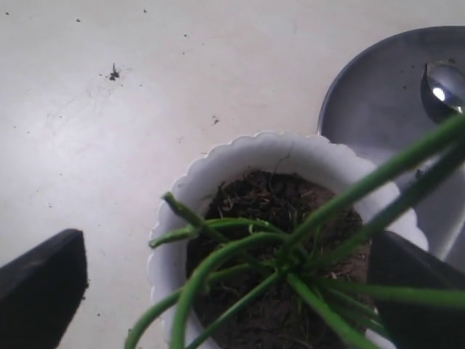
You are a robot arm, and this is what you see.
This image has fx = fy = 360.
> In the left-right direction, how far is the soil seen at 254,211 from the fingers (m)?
right by 0.013 m
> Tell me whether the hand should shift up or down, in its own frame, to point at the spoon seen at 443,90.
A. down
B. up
B
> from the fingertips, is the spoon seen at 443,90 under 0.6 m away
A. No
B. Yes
B
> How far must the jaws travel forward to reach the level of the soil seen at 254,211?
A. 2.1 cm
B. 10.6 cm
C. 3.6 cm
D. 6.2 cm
D
